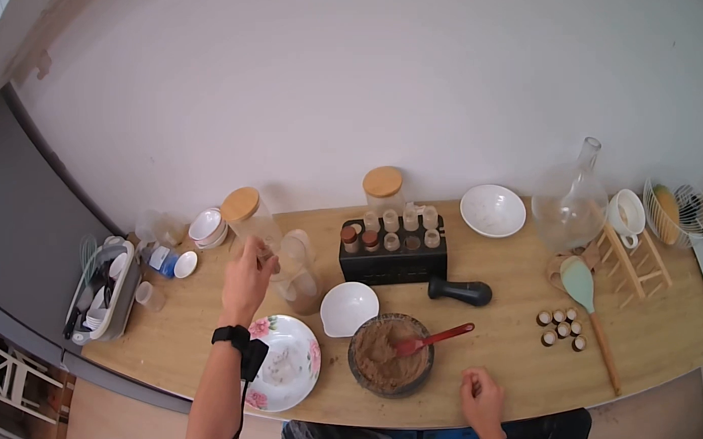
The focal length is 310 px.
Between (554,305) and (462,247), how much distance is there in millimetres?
249

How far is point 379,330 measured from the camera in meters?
0.489

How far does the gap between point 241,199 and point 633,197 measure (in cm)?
90.2

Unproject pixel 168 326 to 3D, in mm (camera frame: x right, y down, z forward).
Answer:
(-498, 278, 698)

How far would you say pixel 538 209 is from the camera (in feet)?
1.849

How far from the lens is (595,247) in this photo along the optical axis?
54.5 centimetres

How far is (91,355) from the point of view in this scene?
66.0cm

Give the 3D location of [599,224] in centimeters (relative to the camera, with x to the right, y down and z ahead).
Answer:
(58.0, -0.1, 55.9)

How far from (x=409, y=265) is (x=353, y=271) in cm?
11.3

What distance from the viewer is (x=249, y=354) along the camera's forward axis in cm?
41.3

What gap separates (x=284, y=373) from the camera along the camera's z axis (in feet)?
1.790

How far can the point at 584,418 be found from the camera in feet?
1.351

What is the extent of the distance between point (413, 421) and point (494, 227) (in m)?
0.438

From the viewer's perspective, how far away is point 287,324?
1.949ft

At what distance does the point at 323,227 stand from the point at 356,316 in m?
0.280

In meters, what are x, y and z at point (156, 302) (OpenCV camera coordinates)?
(-0.573, 0.230, 0.759)

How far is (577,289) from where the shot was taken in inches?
19.66
